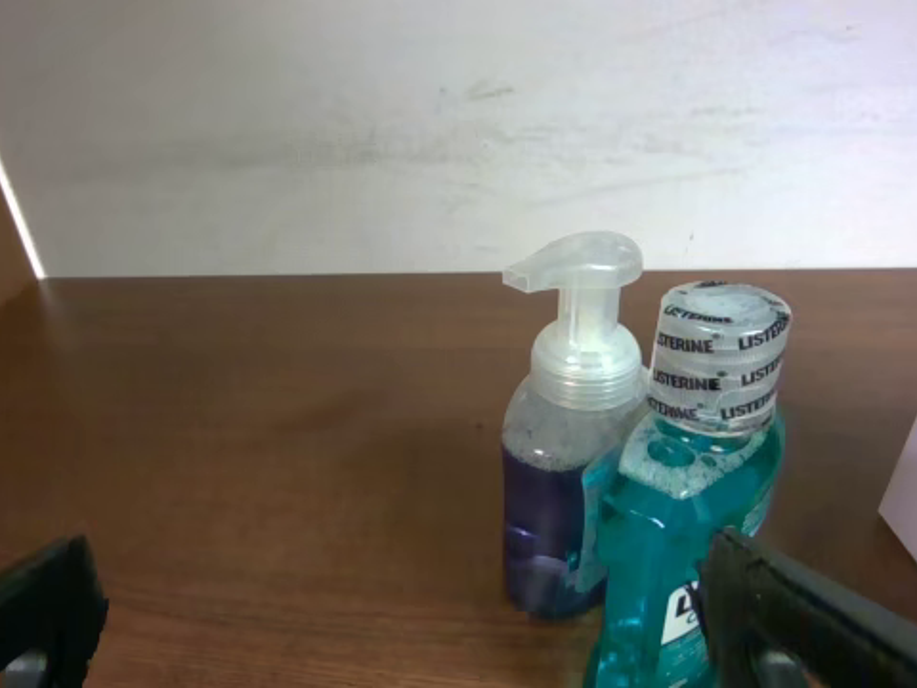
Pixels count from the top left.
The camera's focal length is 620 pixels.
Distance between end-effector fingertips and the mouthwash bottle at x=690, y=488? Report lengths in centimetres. About 10.1 centimeters from the mouthwash bottle at x=690, y=488.
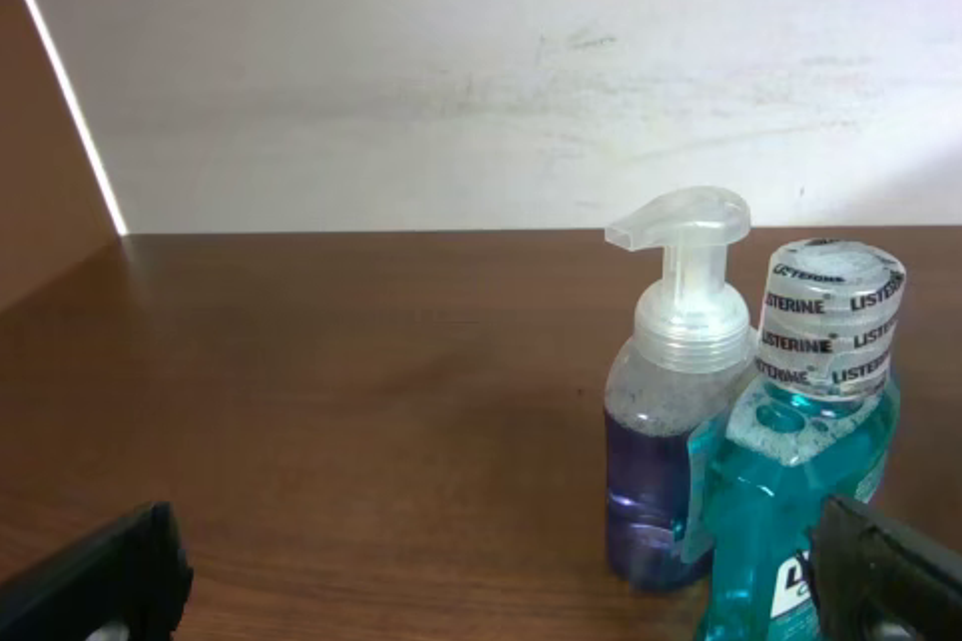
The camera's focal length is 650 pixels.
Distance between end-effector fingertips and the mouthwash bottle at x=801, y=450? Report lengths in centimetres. About 10.1 centimeters from the mouthwash bottle at x=801, y=450.
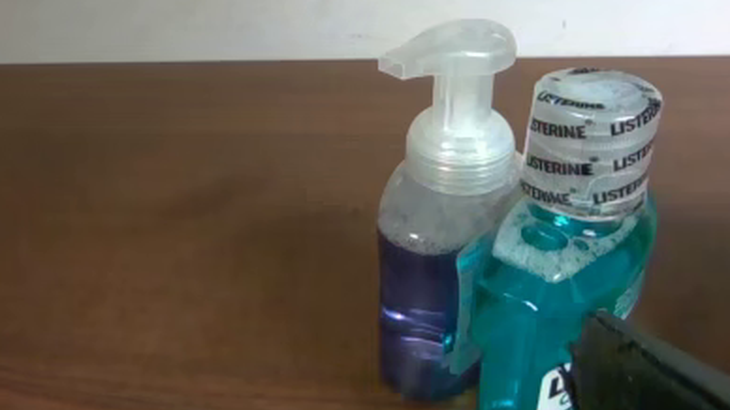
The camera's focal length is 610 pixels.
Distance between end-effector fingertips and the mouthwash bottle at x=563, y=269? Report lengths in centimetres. About 10.1 centimeters from the mouthwash bottle at x=563, y=269.
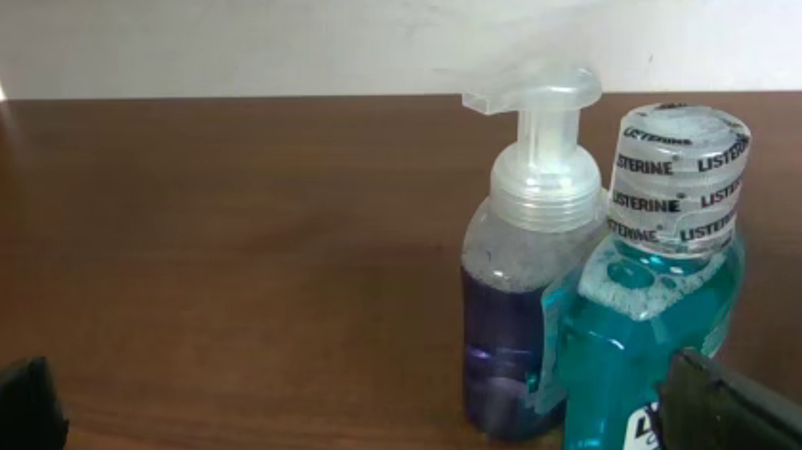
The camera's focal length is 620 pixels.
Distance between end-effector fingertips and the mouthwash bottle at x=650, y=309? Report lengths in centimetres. About 10.1 centimeters from the mouthwash bottle at x=650, y=309.
